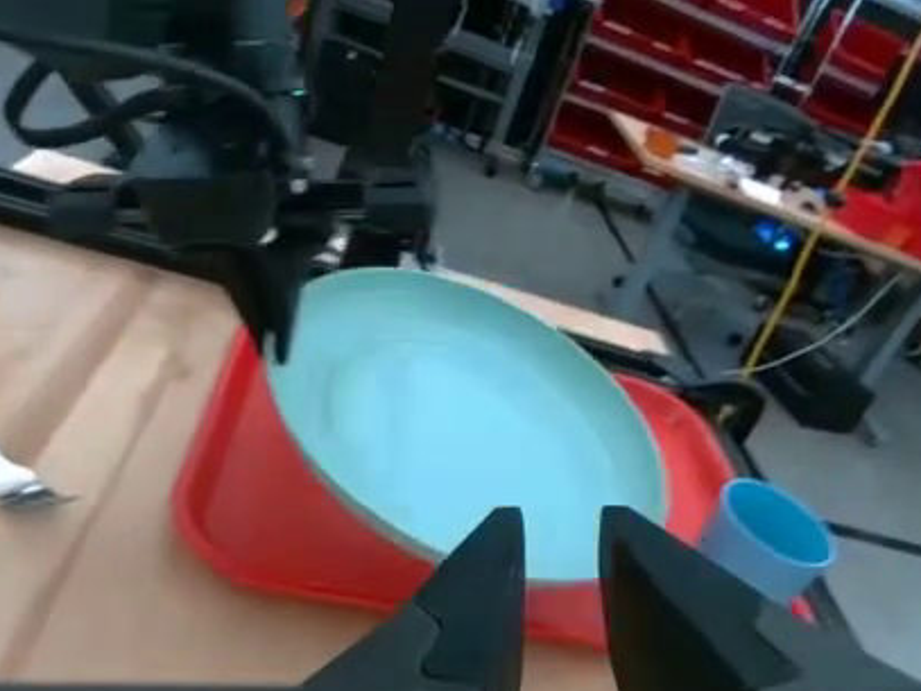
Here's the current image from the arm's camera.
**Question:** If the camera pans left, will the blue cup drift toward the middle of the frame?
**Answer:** No

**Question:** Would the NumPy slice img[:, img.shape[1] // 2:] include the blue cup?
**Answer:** Yes

